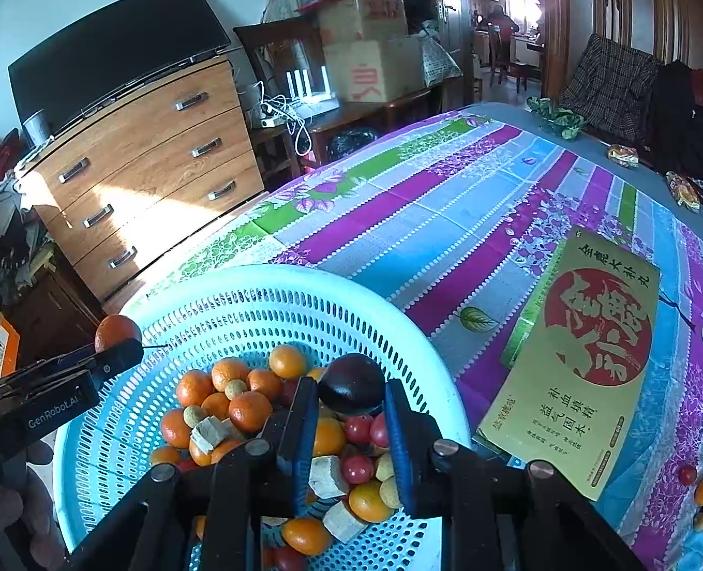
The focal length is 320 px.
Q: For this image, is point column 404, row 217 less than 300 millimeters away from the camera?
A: No
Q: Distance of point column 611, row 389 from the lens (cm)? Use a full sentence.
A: Relative to the camera, point column 611, row 389 sits at a depth of 17.8 centimeters.
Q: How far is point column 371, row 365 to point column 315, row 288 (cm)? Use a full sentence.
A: distance from point column 371, row 365 to point column 315, row 288 is roughly 17.1 centimeters
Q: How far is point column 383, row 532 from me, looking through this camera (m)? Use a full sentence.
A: From the lens, point column 383, row 532 is about 0.203 meters away.
